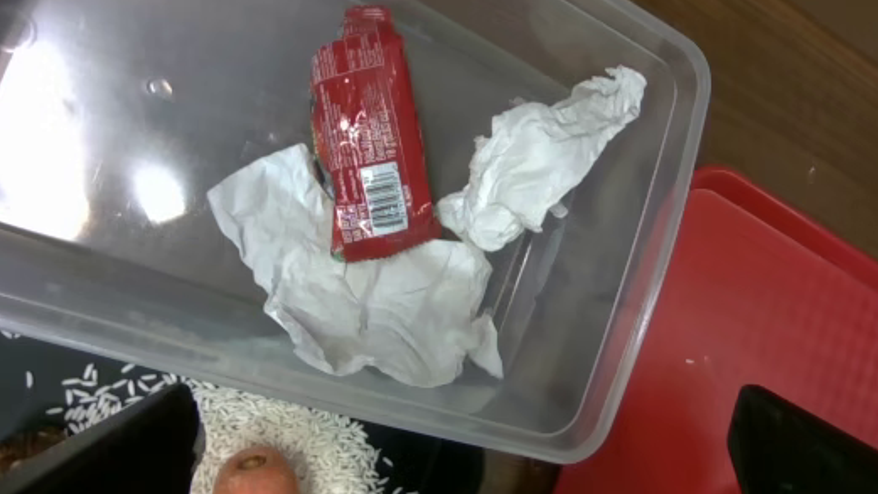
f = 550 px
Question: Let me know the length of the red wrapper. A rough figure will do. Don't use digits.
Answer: four inches

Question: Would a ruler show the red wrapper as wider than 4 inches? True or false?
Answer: false

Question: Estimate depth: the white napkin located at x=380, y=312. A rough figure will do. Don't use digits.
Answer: ten inches

